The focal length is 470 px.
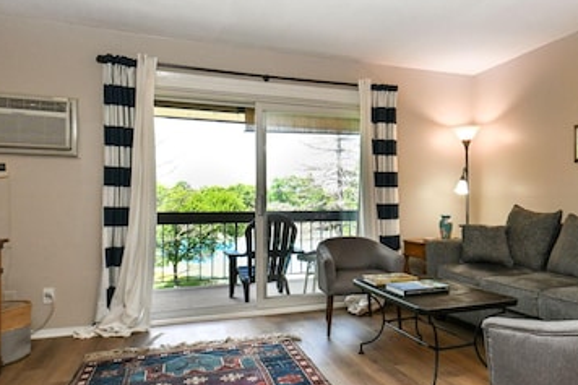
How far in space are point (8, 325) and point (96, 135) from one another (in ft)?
4.97

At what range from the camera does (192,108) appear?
15.8 feet

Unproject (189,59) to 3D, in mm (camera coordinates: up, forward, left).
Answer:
(1134, 4228, 811)

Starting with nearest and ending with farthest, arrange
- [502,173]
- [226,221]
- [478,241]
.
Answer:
[478,241], [502,173], [226,221]

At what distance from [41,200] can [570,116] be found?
424cm

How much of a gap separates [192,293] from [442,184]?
295cm

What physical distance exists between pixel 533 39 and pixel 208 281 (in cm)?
428

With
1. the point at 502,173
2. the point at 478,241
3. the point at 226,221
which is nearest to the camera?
the point at 478,241

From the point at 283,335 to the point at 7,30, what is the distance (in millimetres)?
3050

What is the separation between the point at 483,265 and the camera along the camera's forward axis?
358 centimetres

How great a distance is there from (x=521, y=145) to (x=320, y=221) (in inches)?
80.7

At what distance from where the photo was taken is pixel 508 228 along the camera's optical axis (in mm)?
3697

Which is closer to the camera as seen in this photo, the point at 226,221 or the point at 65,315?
the point at 65,315

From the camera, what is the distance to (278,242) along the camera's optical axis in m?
4.42

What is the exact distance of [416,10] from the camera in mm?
3302

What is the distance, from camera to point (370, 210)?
447cm

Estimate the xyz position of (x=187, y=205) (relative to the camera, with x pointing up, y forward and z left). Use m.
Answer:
(-0.14, 5.18, 1.01)

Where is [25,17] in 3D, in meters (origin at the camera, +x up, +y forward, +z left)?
(1.31, 3.92, 1.92)

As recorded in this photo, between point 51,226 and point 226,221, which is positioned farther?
point 226,221

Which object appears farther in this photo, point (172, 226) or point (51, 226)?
point (172, 226)

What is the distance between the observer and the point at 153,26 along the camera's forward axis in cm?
395

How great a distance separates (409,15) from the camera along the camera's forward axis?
3397 millimetres

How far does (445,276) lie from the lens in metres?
3.64
